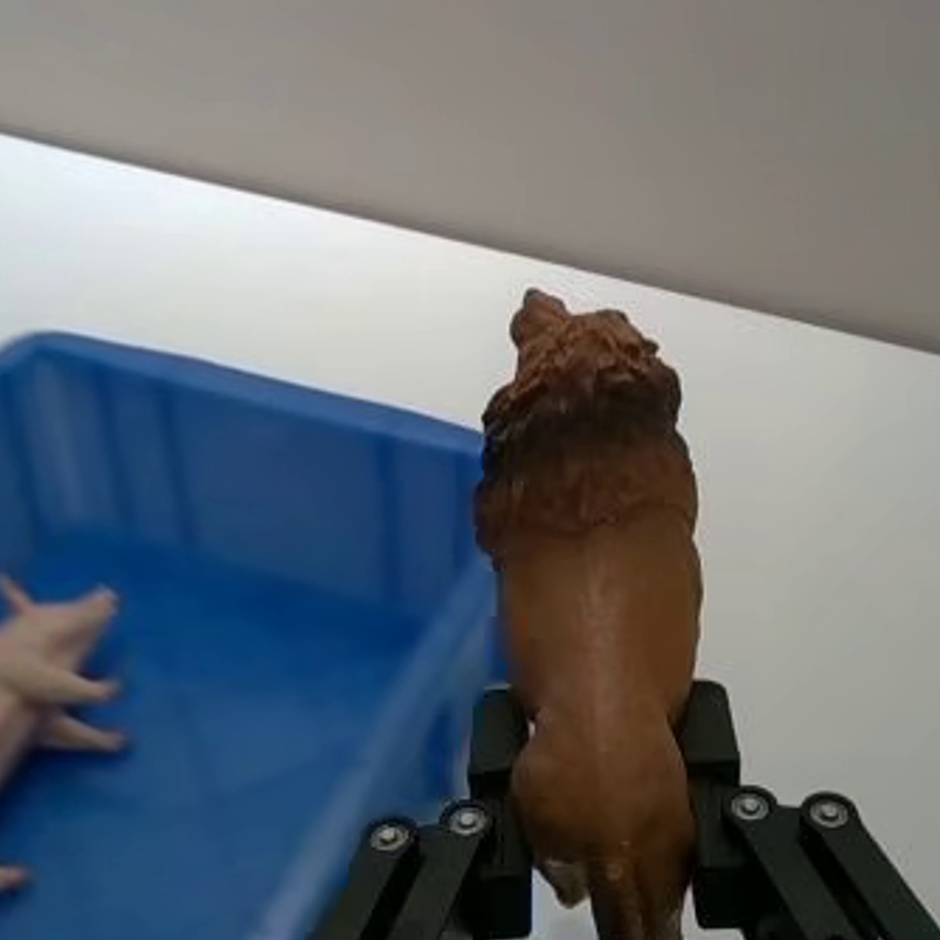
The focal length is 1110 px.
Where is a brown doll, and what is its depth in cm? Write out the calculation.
Location: (589, 493)
Opposite edges: (503, 622), (697, 614)
Size in the image = sqrt((697 - 503)^2 + (622 - 614)^2) = 194 px
True size: about 2.8 cm
Depth = focal length * true size / size in the image = 1110 * 2.8 / 194 = 16.0 cm
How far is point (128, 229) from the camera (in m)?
0.559
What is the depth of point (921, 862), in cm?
29.5
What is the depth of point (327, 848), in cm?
20.5
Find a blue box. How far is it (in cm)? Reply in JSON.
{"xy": [277, 527], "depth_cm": 34.7}
